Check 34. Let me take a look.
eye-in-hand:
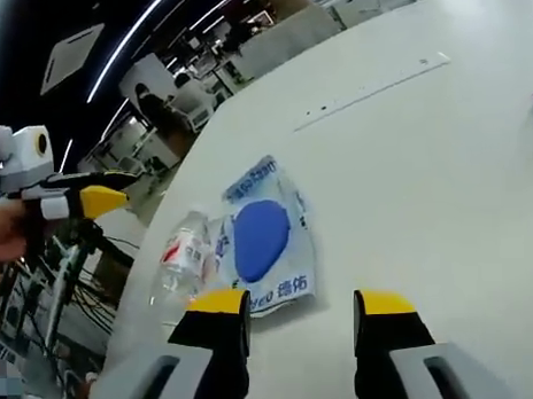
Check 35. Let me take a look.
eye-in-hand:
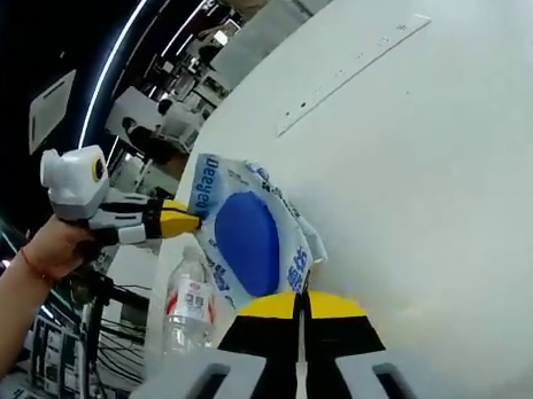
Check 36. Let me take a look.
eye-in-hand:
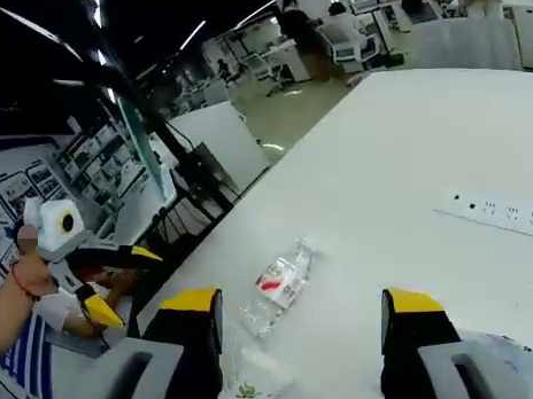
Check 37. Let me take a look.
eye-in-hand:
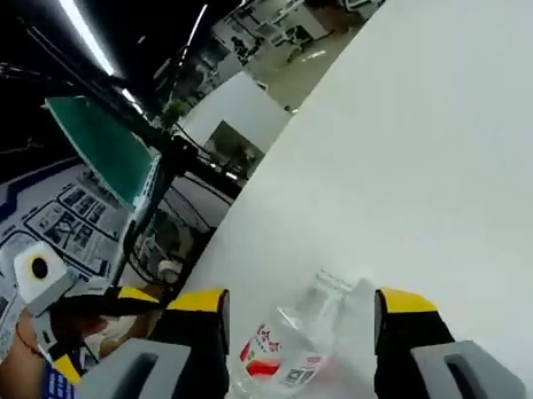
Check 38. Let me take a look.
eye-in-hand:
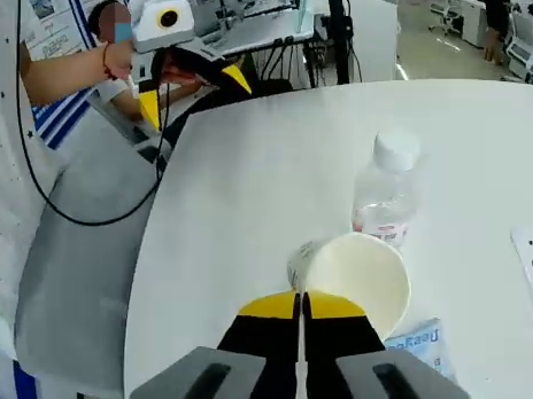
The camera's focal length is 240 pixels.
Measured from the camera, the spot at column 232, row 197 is 15.0 inches away.
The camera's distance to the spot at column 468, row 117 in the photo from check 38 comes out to 14.2 inches.
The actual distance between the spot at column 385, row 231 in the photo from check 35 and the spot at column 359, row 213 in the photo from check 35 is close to 1.1 inches.
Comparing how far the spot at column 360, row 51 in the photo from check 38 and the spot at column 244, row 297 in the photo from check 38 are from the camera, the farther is the spot at column 360, row 51 in the photo from check 38.
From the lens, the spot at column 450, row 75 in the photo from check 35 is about 6.1 inches away.
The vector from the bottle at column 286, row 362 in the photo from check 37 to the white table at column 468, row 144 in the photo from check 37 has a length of 9.1 inches.
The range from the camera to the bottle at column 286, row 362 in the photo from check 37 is 5.5 inches.
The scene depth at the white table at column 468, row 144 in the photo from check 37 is 6.1 inches.
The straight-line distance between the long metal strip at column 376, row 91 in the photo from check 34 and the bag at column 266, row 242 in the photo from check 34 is 11.1 inches.
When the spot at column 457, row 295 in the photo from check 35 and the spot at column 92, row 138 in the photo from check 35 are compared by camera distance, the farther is the spot at column 92, row 138 in the photo from check 35.
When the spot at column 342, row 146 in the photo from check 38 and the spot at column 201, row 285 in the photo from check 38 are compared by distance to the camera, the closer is the spot at column 201, row 285 in the photo from check 38.
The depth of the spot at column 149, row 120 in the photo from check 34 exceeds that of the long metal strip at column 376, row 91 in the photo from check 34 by 117.6 inches.
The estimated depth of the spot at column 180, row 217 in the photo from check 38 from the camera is 15.1 inches.
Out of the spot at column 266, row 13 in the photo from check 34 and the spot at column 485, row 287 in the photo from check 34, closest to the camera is the spot at column 485, row 287 in the photo from check 34.
